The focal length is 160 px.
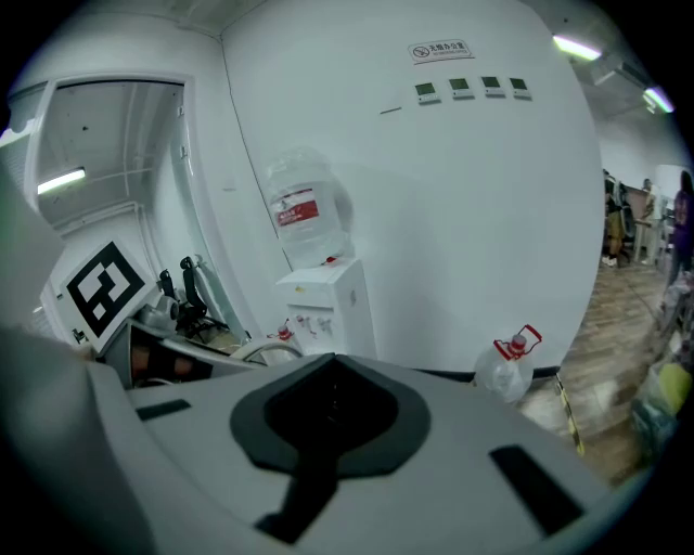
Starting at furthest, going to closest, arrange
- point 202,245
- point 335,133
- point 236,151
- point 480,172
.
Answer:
point 202,245
point 236,151
point 335,133
point 480,172

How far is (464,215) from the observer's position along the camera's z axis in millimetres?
490

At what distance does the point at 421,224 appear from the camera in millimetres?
571

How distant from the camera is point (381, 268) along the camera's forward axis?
0.71m

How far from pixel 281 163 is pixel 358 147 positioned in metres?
0.30

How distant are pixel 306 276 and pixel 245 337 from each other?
845 millimetres

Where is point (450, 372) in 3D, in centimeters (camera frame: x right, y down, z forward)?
(61.1, 55.5, 76.1)

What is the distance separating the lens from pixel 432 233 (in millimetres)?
566

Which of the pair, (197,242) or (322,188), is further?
(197,242)

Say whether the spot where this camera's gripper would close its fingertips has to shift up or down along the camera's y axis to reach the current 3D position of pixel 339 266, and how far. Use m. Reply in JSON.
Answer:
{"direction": "up", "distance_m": 0.090}

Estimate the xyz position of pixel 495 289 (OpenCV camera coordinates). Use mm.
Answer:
(616, 58, 528)

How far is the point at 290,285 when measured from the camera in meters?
0.60

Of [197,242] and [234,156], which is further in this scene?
[197,242]

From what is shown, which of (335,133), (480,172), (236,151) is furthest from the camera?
(236,151)

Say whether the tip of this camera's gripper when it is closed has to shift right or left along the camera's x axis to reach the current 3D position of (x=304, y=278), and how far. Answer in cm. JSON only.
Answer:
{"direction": "left", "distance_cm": 13.8}

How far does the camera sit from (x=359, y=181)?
59.8 cm

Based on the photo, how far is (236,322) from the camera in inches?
40.35

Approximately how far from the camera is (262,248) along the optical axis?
92.7 cm

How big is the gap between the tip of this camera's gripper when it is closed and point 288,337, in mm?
861

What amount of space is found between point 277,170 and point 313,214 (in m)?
0.20

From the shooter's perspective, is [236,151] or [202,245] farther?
[202,245]

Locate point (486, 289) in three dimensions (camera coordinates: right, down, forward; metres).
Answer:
(0.583, 0.058, 0.546)

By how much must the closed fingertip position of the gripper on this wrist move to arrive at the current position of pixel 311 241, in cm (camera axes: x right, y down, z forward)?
(-10.8, -17.6, 46.3)

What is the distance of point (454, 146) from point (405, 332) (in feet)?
2.73

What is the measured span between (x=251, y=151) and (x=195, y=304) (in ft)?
6.87

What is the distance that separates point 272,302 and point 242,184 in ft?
2.52

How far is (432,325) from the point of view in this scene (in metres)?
0.71
